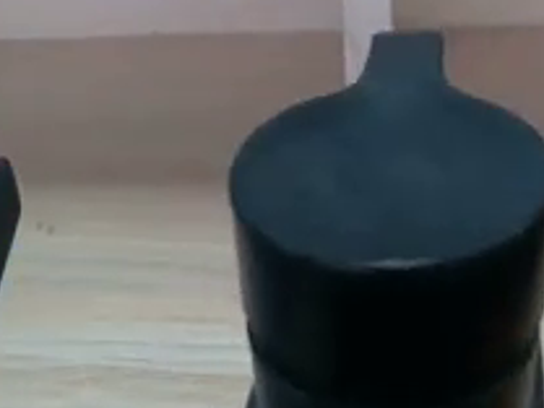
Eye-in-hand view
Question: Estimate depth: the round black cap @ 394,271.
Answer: 7.2 centimeters

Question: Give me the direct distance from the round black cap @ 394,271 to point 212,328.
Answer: 19.9 centimeters

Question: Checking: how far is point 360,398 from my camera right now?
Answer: 8.1 centimeters

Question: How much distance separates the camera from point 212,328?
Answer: 26.5 centimeters

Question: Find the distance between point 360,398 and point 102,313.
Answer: 20.7 centimeters

